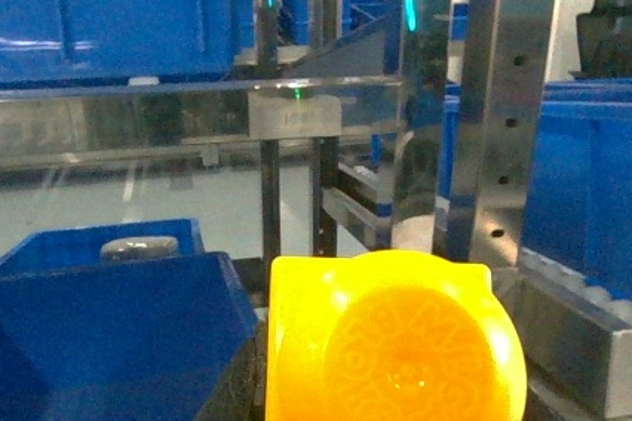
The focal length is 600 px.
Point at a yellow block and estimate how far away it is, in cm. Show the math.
Pixel: (395, 412)
Edge pixels: (265, 406), (519, 418)
Apparent size = √((519 - 265)² + (418 - 406)²) = 254 px
Actual size ≈ 2.8 cm
Depth = focal length · actual size / apparent size = 600 · 2.8 / 254 = 6.6 cm
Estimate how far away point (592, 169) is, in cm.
57.9
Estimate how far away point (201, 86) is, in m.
0.40
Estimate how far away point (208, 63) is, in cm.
46.3
